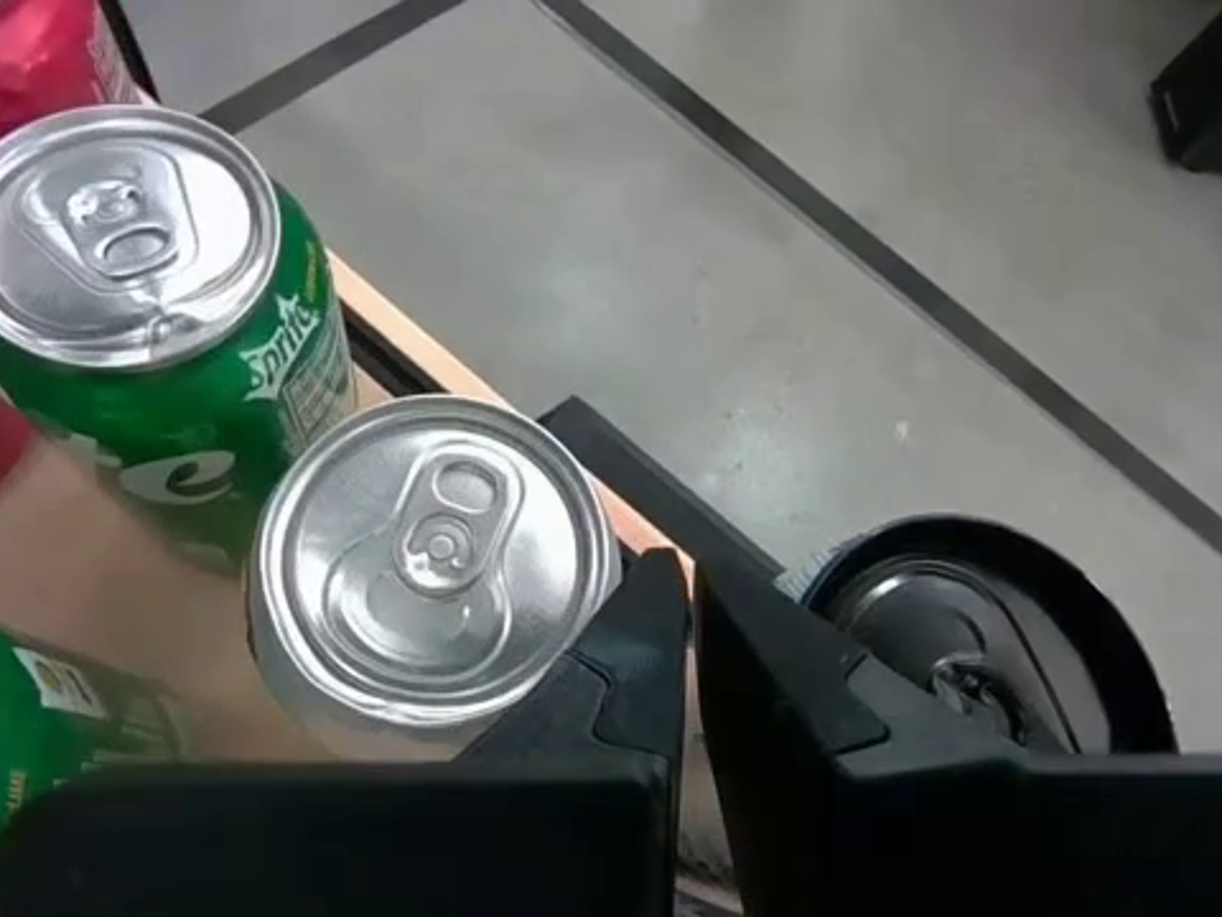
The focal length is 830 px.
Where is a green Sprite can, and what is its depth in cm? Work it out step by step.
Pixel: (136, 255)
Opposite edges: (47, 432), (265, 180)
Apparent size = √((265 − 47)² + (432 − 180)²) = 333 px
Actual size ≈ 5.9 cm
Depth = focal length × actual size ÷ apparent size = 830 × 5.9 ÷ 333 = 14.7 cm
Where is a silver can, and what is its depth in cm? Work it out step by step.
Pixel: (436, 561)
Opposite edges: (284, 704), (550, 438)
Apparent size = √((550 − 284)² + (704 − 438)²) = 376 px
Actual size ≈ 5.9 cm
Depth = focal length × actual size ÷ apparent size = 830 × 5.9 ÷ 376 = 13.0 cm
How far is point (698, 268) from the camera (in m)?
1.522
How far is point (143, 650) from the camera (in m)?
0.227
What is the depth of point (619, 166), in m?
1.582
